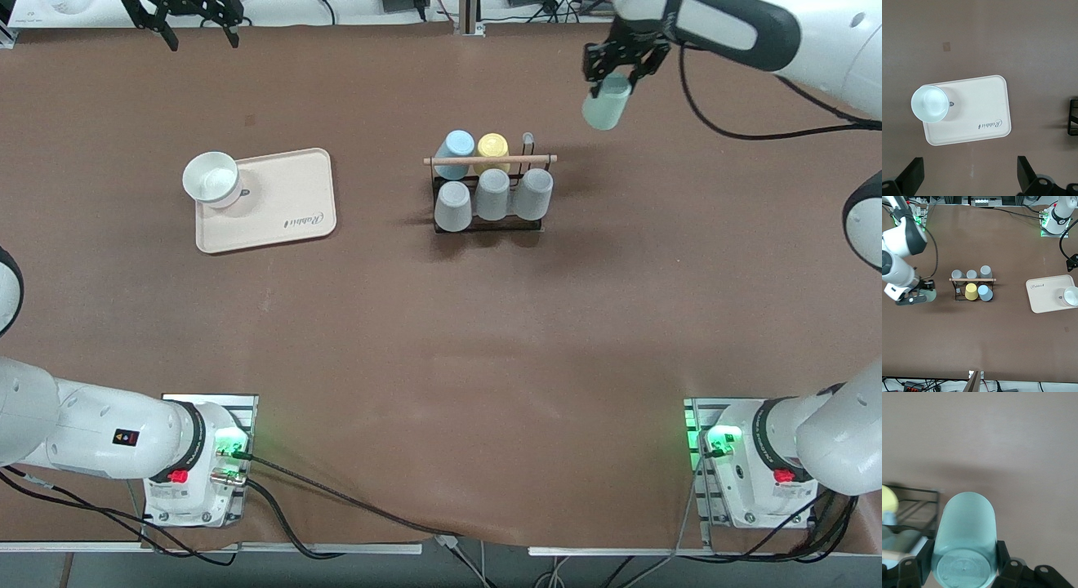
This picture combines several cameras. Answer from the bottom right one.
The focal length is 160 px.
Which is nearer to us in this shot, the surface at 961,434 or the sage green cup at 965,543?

The sage green cup at 965,543

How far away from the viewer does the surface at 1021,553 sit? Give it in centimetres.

About 43.0cm

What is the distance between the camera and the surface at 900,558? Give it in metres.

About 0.229m

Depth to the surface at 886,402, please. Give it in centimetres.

About 35.1cm

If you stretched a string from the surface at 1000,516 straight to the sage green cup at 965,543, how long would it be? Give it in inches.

About 11.3in

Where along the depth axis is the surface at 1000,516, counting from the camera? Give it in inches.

About 16.0in

